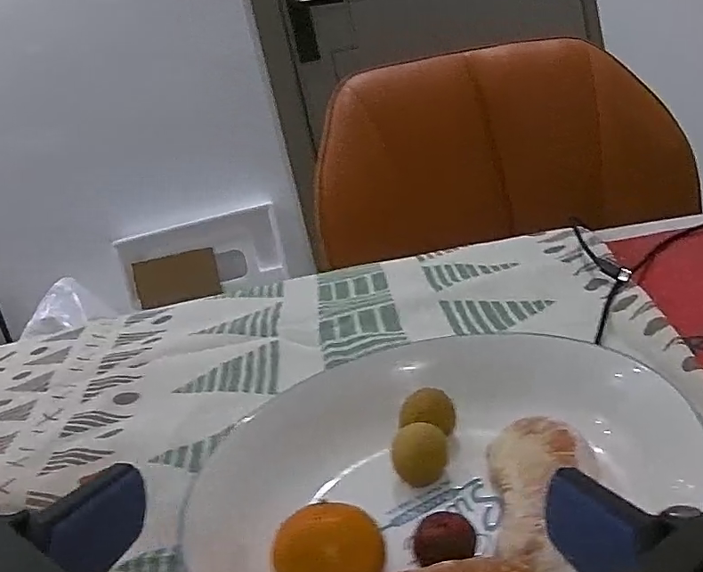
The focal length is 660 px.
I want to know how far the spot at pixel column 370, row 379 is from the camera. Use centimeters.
33.4
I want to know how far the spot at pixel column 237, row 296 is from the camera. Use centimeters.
58.1
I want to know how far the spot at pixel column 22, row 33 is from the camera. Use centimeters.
163.0
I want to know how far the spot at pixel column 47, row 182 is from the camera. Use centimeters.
178.2
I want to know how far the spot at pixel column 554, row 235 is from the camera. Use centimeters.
56.1
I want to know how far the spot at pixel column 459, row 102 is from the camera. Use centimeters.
81.9
